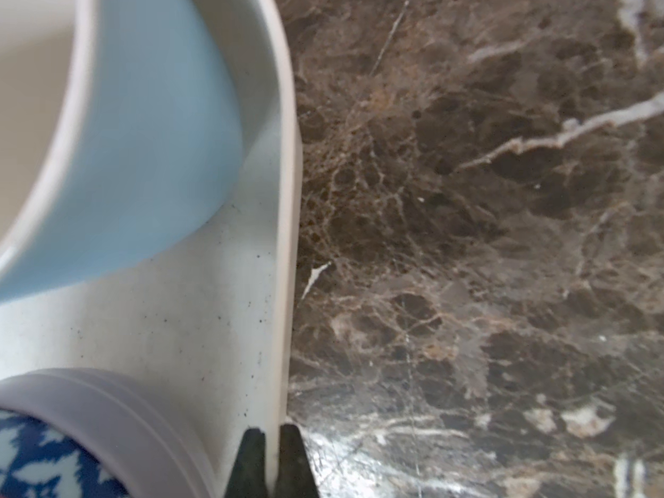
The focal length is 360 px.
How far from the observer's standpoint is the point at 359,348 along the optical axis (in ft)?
0.496

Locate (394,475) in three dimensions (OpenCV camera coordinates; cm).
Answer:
(2.4, 8.8, 15.7)

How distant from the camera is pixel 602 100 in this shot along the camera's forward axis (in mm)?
138

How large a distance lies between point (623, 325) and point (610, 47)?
0.089 m

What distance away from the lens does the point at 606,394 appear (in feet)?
0.491

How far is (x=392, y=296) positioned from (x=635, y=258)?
0.082 meters

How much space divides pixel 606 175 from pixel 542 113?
1.14 inches

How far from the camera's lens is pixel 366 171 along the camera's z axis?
143 mm

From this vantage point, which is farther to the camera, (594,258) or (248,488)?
(594,258)

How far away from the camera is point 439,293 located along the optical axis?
147mm

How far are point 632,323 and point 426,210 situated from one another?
7.9cm

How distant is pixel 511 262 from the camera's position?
0.477 feet

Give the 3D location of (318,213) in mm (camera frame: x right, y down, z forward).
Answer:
(-7, -13, 145)

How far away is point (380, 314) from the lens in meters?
0.149

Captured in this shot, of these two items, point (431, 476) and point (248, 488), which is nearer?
point (248, 488)

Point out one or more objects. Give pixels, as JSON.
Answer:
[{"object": "lavender bowl", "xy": [103, 401]}, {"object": "mug", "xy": [149, 92]}]

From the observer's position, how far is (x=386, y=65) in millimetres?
138

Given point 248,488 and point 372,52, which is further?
point 372,52
